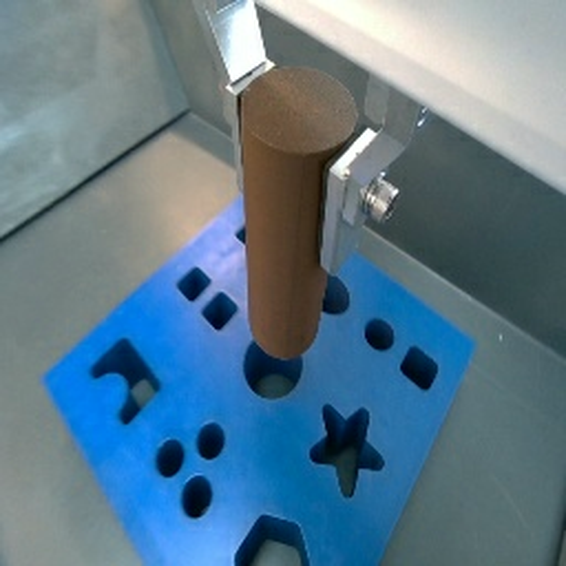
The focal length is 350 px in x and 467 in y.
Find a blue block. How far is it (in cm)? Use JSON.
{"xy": [208, 469], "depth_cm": 21.4}
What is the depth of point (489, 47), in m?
0.07
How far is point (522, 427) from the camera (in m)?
0.28
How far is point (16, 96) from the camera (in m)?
0.40
